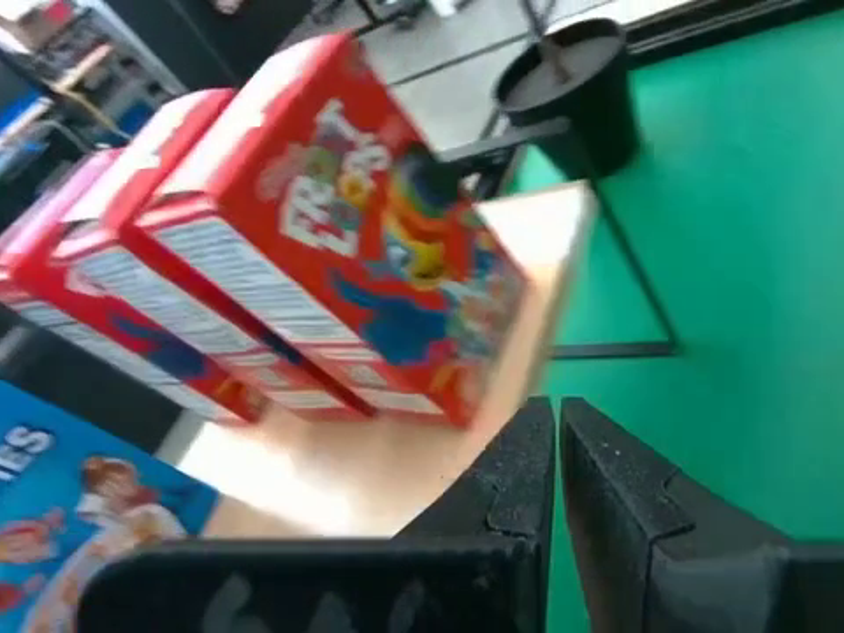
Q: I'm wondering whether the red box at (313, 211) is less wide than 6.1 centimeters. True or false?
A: false
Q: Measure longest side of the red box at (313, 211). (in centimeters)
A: about 12.1 centimeters
